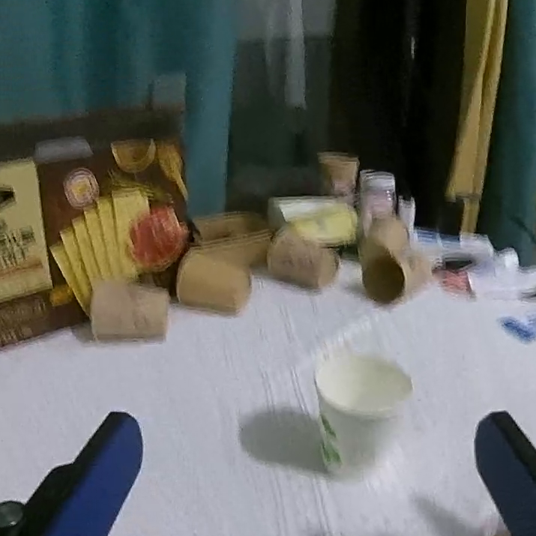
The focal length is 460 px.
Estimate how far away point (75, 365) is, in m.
0.46
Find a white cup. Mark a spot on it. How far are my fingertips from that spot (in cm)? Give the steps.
Where the fingertips would meet: at (306, 410), depth ≈ 13.1 cm
White cup: at (363, 393), depth ≈ 35.6 cm
Ahead = object depth − fingertip depth = 35.6 − 13.1 = 22.5 cm
Right of the fingertips ≈ 4.5 cm
Down from the fingertips ≈ 4.6 cm
Distance = √(ahead² + right² + down²) = √(22.5² + 4.5² + 4.6²) = 23.4 cm
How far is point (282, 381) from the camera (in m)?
0.46
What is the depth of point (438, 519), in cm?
30.8
